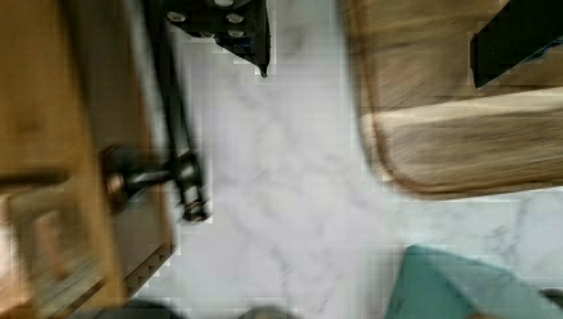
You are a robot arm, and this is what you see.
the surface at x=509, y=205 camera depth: 39.4 centimetres
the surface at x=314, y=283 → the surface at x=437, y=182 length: 15.5 centimetres
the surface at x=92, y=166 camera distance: 27.1 centimetres
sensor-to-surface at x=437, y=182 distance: 38.1 centimetres
